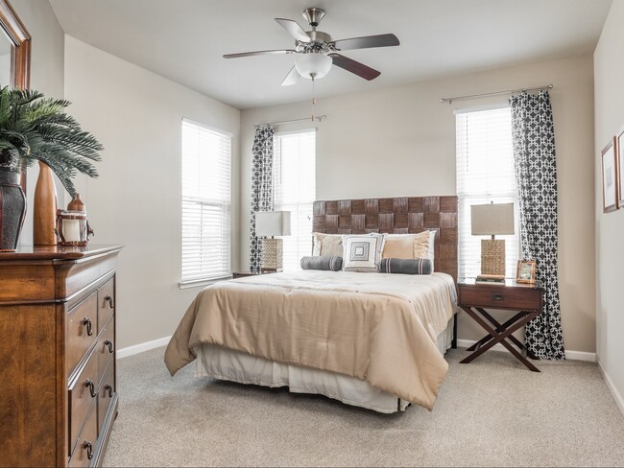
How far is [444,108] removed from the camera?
4.61 meters

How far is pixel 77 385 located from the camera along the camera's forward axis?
1659 millimetres

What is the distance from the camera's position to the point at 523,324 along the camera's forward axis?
3.60 metres

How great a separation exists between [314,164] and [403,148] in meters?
1.14

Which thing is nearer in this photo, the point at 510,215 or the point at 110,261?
the point at 110,261

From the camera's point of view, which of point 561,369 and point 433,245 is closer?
point 561,369

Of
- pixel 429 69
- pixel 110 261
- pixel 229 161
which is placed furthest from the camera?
pixel 229 161

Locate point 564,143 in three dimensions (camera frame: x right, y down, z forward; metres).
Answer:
(2.41, -0.87, 4.09)

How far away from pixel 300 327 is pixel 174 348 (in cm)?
109

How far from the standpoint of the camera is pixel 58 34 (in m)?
3.42

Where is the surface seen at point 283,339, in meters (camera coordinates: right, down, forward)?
(-0.19, 0.72, 2.88)

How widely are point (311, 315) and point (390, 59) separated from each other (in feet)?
8.78

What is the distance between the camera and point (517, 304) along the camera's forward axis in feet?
11.8

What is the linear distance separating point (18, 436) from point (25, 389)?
6.2 inches

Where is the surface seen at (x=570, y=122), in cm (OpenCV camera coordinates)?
(246, -106, 406)

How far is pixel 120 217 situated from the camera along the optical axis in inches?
161

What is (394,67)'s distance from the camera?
4301 millimetres

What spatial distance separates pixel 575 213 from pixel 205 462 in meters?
3.80

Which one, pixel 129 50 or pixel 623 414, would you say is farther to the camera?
pixel 129 50

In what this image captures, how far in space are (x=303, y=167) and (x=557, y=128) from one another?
2.80 metres

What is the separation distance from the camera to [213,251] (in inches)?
210

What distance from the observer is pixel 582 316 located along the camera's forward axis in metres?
4.00

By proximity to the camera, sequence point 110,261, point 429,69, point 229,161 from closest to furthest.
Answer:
point 110,261 → point 429,69 → point 229,161
